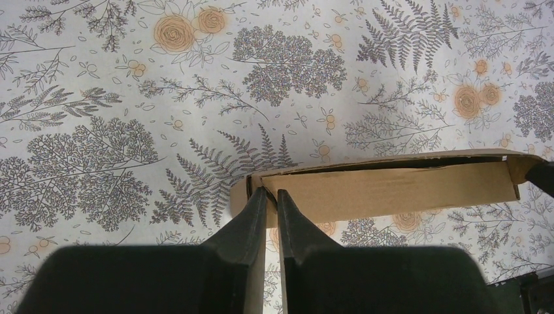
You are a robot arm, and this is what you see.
Checking the spot at pixel (132, 125) against the box @ (392, 190), the farther from the camera turns out to be the spot at pixel (132, 125).
Straight-line distance, the box @ (392, 190) to the spot at pixel (511, 58): 36.5 cm.
As far as I can tell, the spot at pixel (511, 58) is 38.8 cm from the camera.
